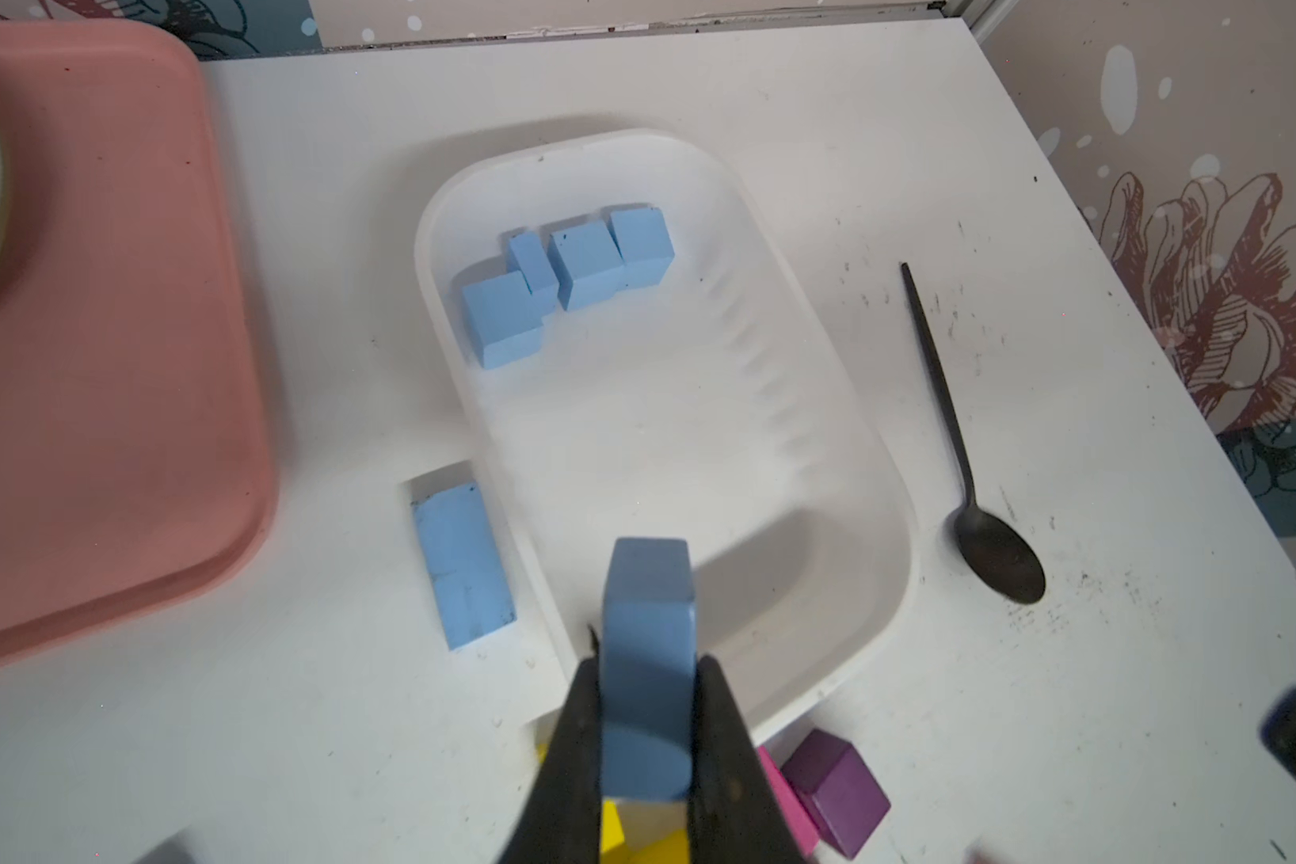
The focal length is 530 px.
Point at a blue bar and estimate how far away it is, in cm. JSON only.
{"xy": [464, 563], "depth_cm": 23.0}
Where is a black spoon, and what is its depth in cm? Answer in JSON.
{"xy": [957, 439], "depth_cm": 33.1}
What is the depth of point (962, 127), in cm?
44.3
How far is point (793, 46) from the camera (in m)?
0.417
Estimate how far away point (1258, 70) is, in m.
0.380
